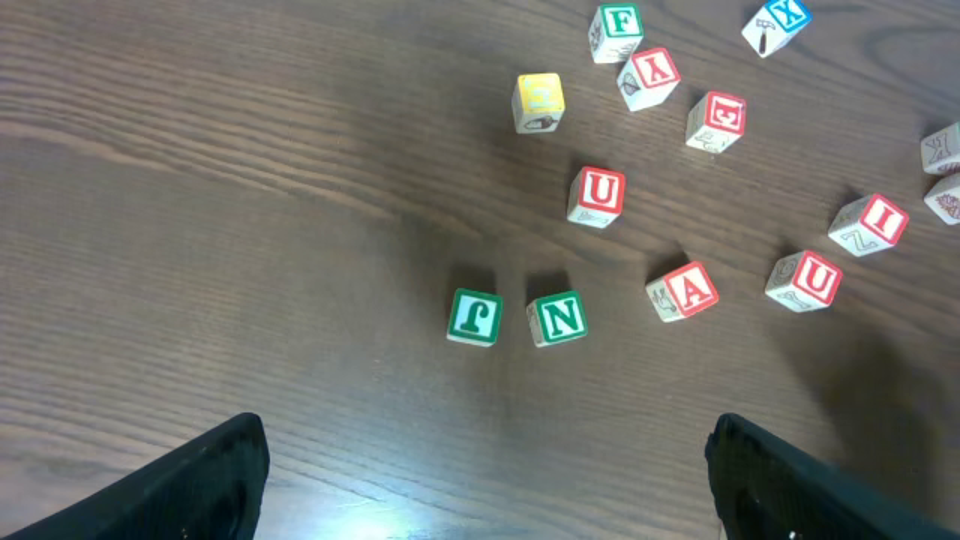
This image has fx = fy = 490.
If this shot were displayed unmirrored, unlike a selfie preview, is the yellow-topped cube at (537, 104) on the right or left of the block at (872, 222)?
A. left B. right
Answer: A
If the block at (872, 222) and the yellow-topped cube at (537, 104) were packed into a tray keeping their left-to-right order from the photo, which end would the block at (872, 222) go in, left or right?
A. left B. right
Answer: B
If the robot collected items in top-down order as shown in the photo, which of the block at (872, 222) or the yellow-topped cube at (537, 104) would be collected earlier?
A. the block B. the yellow-topped cube
Answer: B
